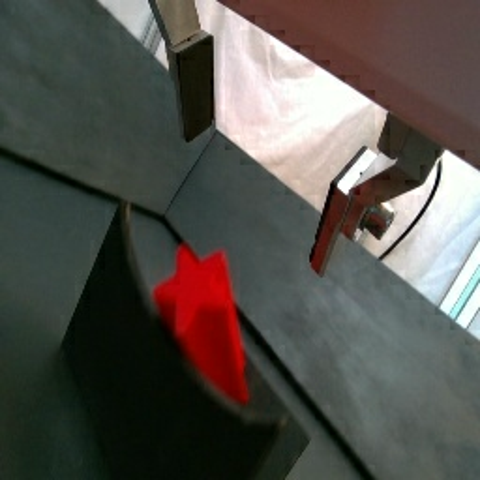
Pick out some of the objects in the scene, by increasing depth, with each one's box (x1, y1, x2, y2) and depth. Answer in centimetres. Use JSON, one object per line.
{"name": "red star-shaped block", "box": [154, 246, 249, 403], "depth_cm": 12.6}
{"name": "black curved container", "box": [64, 204, 308, 480], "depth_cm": 12.7}

